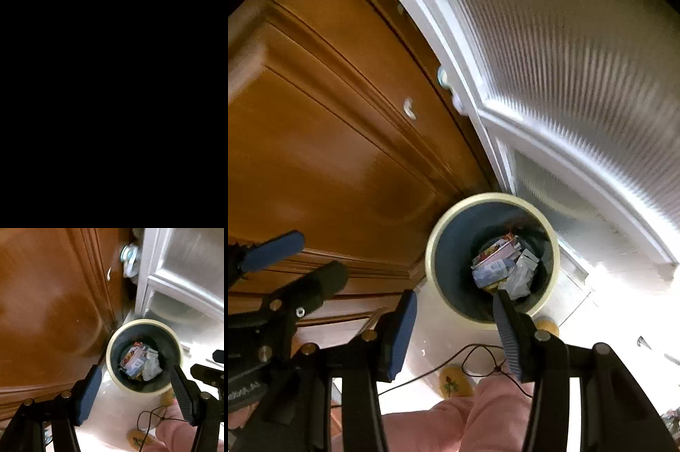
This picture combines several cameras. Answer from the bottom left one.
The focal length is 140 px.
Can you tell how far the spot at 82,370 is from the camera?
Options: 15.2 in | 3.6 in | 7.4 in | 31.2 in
15.2 in
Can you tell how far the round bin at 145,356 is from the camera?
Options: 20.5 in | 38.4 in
20.5 in
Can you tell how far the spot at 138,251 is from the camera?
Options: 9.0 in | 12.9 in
9.0 in
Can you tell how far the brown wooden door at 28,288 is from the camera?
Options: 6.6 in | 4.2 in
4.2 in
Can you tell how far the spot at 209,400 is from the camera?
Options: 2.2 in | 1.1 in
2.2 in
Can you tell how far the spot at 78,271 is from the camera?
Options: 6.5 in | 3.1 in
6.5 in
